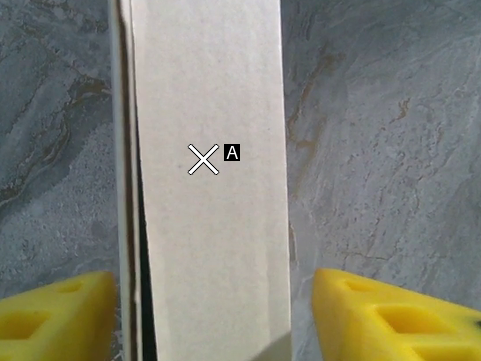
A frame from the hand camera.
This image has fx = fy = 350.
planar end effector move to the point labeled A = Left by 0.2 cm, up by 4.7 cm
